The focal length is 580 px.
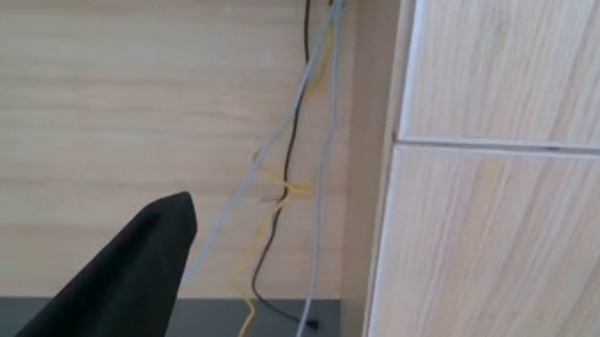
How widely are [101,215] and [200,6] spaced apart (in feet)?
1.538

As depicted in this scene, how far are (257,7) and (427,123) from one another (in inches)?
20.82

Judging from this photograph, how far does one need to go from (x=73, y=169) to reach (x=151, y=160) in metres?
0.137

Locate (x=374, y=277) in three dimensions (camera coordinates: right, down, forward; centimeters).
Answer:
(5.9, 8.9, 46.1)

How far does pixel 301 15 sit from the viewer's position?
2.704ft

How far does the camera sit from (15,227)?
1.157m

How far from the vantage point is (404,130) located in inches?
14.01

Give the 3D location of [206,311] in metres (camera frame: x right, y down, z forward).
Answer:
(-0.189, 0.295, 1.206)

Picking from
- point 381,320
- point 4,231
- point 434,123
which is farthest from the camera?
point 4,231

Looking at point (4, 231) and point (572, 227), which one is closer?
point (572, 227)

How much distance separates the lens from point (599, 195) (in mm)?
389

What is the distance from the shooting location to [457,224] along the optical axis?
41.6 centimetres

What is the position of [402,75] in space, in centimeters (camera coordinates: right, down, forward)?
(5.8, -5.1, 33.0)

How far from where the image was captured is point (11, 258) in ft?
3.976

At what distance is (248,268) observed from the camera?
1.171 meters

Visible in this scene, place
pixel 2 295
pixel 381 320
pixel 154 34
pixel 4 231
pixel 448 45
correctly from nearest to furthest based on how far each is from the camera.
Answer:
pixel 448 45
pixel 381 320
pixel 154 34
pixel 4 231
pixel 2 295

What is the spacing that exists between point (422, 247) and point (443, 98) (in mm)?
139

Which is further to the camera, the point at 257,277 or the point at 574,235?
the point at 257,277

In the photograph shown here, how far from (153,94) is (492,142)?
677 mm

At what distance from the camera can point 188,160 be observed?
3.326 feet

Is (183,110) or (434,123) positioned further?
(183,110)

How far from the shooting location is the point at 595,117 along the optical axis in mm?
342

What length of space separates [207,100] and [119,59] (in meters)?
0.132
